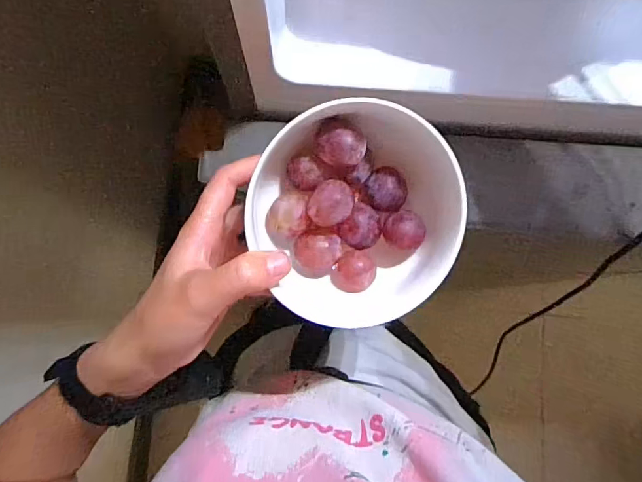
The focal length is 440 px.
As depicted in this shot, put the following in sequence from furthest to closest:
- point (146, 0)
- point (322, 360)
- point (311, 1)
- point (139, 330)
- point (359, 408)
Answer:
point (146, 0)
point (322, 360)
point (311, 1)
point (359, 408)
point (139, 330)

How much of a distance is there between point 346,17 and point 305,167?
17.2 centimetres

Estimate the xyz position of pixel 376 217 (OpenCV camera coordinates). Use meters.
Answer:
(0.033, -0.014, 0.271)

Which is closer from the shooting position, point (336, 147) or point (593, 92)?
point (336, 147)

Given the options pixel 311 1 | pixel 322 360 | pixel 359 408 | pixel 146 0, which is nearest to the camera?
pixel 359 408

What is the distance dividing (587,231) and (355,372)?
0.736 ft

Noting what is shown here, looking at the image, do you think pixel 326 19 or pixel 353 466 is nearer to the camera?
pixel 353 466

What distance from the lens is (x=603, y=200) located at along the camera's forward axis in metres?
0.34

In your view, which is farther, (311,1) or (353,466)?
(311,1)

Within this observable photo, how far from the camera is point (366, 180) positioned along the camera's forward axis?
0.28 m

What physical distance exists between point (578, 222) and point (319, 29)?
248 millimetres

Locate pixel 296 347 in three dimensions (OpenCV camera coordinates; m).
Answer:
(-0.024, 0.104, 0.433)

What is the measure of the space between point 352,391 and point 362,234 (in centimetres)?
11.6

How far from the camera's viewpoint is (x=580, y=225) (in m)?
0.35

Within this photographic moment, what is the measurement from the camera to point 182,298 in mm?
228

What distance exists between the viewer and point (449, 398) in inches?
17.33

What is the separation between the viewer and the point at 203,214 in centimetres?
25.8

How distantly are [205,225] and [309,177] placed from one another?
0.07 metres

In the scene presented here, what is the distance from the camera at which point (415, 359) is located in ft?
1.49

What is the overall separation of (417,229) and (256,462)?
0.17 meters

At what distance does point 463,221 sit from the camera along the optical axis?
24.1cm

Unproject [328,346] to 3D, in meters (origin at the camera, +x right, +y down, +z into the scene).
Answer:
(0.006, 0.103, 0.435)

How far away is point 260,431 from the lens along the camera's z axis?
280 millimetres
